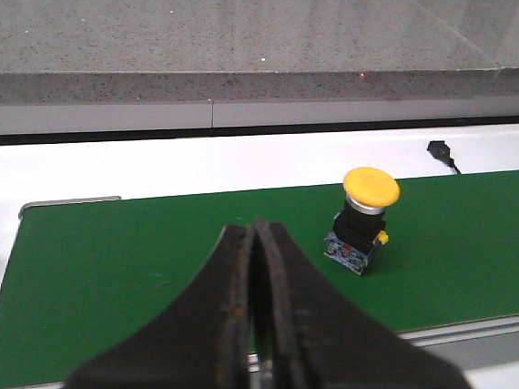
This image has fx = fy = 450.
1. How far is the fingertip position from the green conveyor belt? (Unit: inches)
9.7 in
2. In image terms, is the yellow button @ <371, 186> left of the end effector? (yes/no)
no
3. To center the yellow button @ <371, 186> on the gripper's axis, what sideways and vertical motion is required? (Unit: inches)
right 3.4 in, down 2.4 in
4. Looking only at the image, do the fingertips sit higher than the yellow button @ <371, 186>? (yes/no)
no
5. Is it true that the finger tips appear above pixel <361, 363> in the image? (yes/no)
yes
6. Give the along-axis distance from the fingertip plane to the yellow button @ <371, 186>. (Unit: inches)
7.5 in
